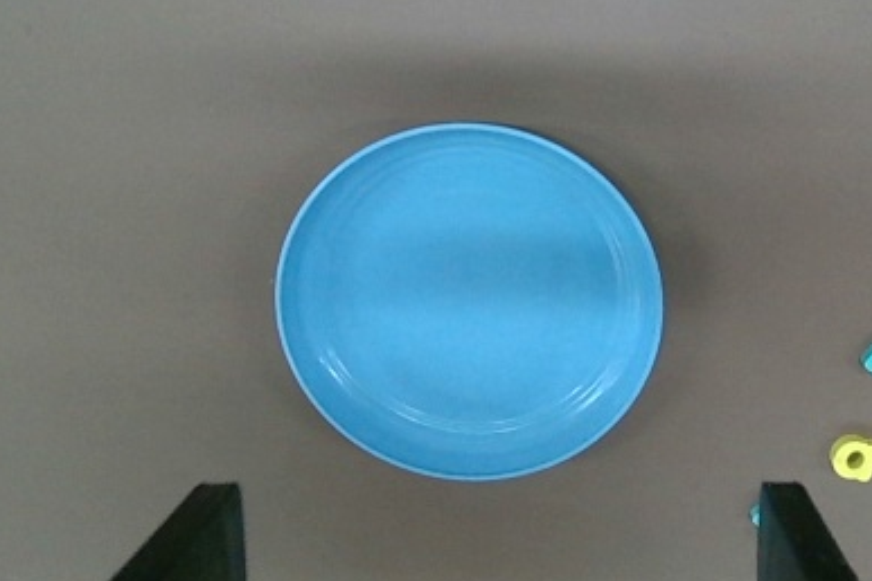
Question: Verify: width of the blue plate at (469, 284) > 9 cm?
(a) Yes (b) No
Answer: (a) Yes

